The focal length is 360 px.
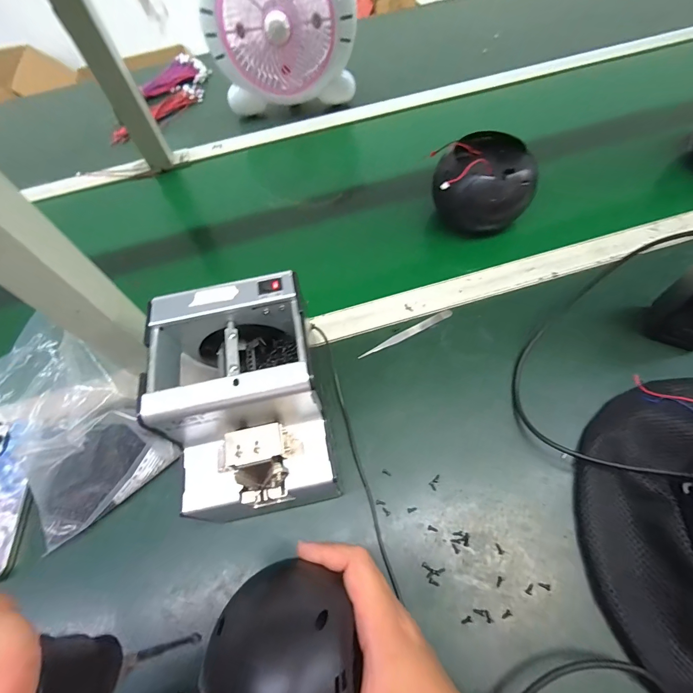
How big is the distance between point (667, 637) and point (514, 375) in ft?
0.775

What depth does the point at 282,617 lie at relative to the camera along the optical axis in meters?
0.228

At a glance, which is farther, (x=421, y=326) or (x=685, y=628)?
(x=421, y=326)

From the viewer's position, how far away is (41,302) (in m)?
0.283

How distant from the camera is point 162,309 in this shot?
302 mm

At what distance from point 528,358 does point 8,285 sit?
0.478 metres

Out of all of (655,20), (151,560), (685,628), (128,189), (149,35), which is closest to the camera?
(685,628)

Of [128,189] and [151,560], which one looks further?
[128,189]

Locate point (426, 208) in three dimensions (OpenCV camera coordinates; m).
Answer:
(0.126, -0.220, 0.573)

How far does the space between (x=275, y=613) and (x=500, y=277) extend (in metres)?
0.431

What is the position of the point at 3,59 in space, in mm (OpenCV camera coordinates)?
(-1503, -1258, 1580)

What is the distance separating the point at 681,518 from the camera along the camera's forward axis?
0.968ft

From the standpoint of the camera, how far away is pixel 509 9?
0.830 m

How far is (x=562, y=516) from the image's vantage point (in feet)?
1.106

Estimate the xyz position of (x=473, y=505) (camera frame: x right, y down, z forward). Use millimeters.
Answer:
(121, 152, 344)

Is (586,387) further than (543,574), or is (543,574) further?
(586,387)

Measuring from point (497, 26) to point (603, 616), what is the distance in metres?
1.065

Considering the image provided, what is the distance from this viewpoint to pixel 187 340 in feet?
1.097

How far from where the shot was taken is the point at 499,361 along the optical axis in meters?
0.411

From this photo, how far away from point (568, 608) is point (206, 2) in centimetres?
91.0

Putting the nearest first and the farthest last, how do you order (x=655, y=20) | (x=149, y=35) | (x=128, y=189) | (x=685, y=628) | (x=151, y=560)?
(x=685, y=628), (x=151, y=560), (x=128, y=189), (x=655, y=20), (x=149, y=35)

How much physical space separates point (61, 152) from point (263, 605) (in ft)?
3.102

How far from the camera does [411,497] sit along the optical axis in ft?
1.158
